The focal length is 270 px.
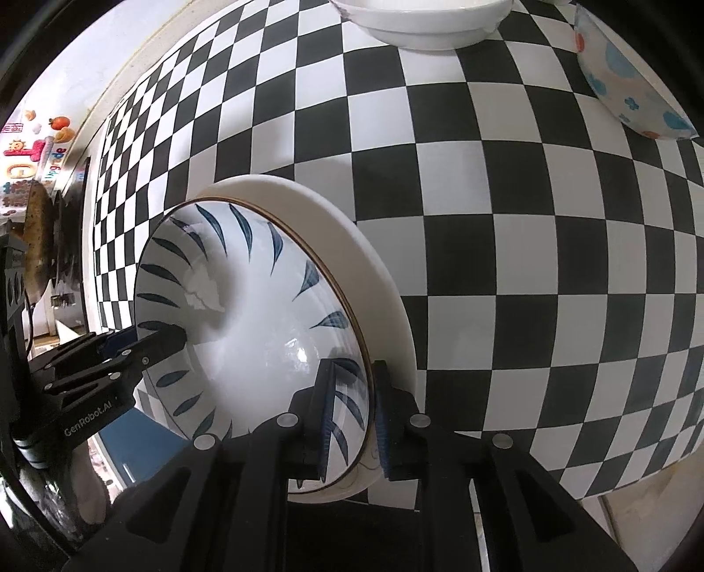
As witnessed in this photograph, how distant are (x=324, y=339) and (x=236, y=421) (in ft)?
0.327

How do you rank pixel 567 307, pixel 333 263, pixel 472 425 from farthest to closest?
pixel 472 425 → pixel 567 307 → pixel 333 263

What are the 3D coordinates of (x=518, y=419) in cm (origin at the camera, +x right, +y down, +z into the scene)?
(10.5, 7.7, 13.6)

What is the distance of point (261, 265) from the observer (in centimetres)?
13.7

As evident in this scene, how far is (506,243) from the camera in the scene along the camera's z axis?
12.8cm

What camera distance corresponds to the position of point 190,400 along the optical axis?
163 mm

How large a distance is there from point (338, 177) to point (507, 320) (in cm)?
12.8

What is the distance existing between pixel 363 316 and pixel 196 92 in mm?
276

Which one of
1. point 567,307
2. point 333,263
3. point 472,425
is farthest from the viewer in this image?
point 472,425

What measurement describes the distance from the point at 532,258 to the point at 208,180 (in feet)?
0.770

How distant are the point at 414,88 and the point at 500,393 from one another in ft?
0.629

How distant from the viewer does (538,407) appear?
13.1cm

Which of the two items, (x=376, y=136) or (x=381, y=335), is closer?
(x=381, y=335)

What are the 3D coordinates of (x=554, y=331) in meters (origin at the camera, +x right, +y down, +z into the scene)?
(0.115, 0.020, 0.124)

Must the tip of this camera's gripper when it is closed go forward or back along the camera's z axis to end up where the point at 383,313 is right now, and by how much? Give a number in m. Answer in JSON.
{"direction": "back", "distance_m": 0.029}

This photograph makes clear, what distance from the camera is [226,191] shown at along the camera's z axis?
10.8cm

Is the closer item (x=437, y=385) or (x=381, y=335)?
(x=381, y=335)

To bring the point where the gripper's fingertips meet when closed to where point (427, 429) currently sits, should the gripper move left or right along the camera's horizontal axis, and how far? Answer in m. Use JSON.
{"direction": "right", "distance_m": 0.021}

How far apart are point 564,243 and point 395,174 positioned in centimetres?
10.5

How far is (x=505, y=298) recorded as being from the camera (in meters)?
0.132

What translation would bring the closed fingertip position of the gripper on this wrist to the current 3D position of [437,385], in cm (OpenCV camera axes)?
(5.0, 1.6, 2.2)

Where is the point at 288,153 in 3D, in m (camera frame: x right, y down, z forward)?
(-0.042, -0.095, 0.160)

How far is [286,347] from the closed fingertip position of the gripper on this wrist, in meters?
0.042

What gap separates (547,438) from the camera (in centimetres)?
13.0

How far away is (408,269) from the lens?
14.8 centimetres

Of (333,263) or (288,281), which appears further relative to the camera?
(288,281)

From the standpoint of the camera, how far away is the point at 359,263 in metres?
0.100
